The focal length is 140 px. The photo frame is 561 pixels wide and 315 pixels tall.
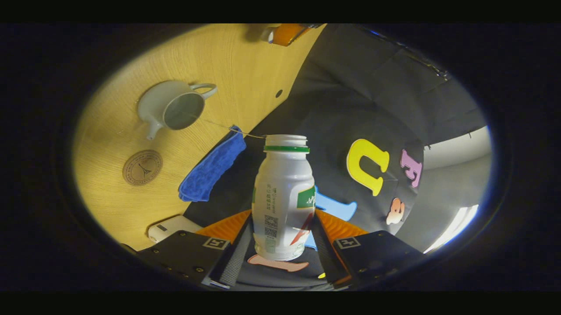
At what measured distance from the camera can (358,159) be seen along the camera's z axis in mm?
598

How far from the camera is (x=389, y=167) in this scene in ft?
1.936

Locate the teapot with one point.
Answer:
(173,107)

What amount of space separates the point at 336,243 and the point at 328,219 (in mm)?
42

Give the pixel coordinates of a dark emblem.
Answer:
(143, 167)

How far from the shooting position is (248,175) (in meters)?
0.542

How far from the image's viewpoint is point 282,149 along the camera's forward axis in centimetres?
10.7

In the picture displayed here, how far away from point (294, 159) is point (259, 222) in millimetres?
68

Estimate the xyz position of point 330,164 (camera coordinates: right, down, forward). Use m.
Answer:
(0.231, -0.035, 0.598)

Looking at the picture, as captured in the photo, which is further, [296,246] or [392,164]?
[392,164]

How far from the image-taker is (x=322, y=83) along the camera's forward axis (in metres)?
0.671

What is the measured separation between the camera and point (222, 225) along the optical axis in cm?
10.6

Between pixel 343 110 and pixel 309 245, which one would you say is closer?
pixel 309 245

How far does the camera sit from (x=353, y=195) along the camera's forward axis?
55.8 cm

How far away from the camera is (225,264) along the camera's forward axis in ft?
0.196

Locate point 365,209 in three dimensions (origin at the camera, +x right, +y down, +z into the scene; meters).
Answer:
(0.408, 0.200, 0.557)

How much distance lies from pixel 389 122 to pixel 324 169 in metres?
0.559

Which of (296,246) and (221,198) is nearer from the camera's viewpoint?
(296,246)

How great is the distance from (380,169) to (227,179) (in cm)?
70.6
